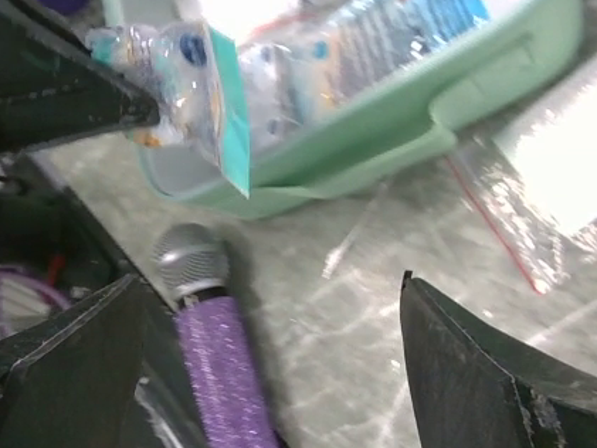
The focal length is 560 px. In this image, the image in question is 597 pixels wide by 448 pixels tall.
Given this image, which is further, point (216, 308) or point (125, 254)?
point (125, 254)

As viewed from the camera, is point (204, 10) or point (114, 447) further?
point (204, 10)

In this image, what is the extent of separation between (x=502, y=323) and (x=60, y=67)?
0.25m

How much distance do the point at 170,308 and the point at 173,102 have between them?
0.21m

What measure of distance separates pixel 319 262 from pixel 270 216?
51 millimetres

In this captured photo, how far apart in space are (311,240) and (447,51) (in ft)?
0.53

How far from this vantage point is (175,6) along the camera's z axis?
435mm

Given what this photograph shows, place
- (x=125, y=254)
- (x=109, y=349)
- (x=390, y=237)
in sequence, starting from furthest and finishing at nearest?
(x=125, y=254)
(x=390, y=237)
(x=109, y=349)

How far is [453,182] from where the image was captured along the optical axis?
319 millimetres

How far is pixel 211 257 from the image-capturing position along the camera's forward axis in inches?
14.61

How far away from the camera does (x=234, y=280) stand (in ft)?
1.30

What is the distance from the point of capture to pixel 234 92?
0.24m

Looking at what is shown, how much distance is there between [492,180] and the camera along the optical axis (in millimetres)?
307

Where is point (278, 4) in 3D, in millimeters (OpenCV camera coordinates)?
(-14, -148, 374)

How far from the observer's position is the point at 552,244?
0.29 metres

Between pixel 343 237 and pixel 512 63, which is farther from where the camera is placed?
pixel 343 237

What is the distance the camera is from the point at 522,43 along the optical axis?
24.7 centimetres

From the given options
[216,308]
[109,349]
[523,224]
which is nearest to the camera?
[109,349]

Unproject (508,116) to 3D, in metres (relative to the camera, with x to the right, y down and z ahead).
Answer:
(0.115, -0.059, 0.306)

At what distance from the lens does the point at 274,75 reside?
14.22 inches

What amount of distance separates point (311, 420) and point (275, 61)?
0.23m

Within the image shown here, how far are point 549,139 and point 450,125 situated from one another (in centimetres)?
5.5

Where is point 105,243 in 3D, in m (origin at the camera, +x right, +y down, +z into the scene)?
(-0.165, 0.016, 0.474)
